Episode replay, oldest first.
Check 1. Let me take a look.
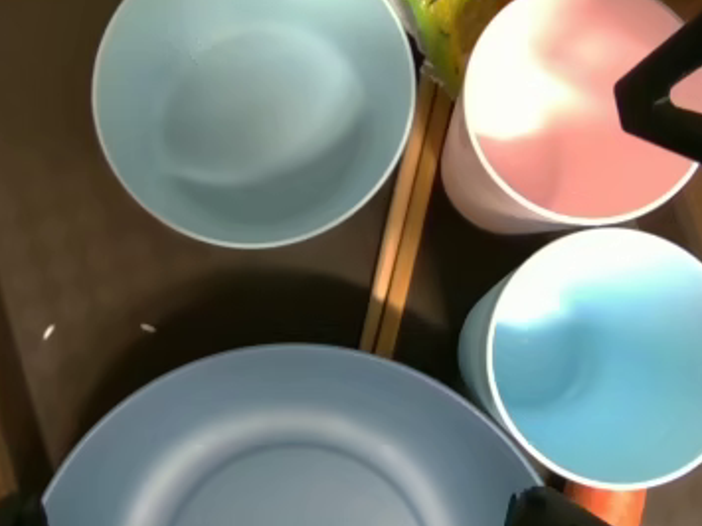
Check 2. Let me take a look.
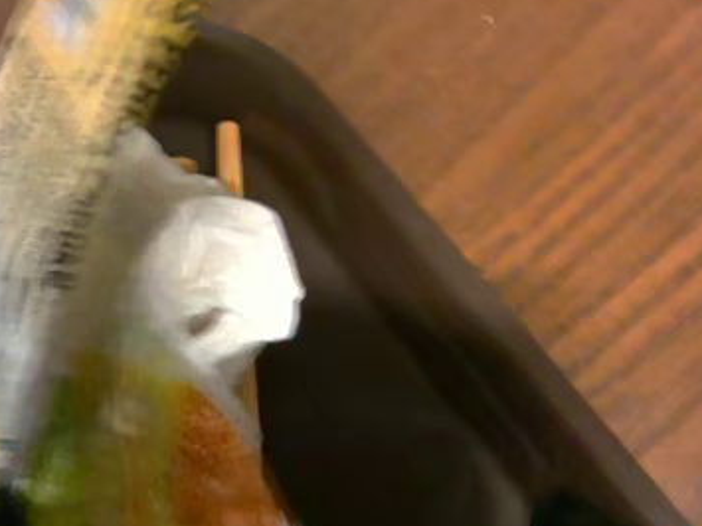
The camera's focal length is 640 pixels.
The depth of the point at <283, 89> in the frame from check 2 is 139 millimeters.
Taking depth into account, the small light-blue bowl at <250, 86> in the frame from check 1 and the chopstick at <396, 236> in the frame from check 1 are 92 millimeters apart.
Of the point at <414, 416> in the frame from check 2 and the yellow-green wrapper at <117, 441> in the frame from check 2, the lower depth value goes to the yellow-green wrapper at <117, 441> in the frame from check 2.
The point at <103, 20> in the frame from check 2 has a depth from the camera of 85 millimeters.
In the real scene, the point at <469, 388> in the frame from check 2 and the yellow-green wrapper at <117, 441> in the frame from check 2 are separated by 66 millimeters, point to point.
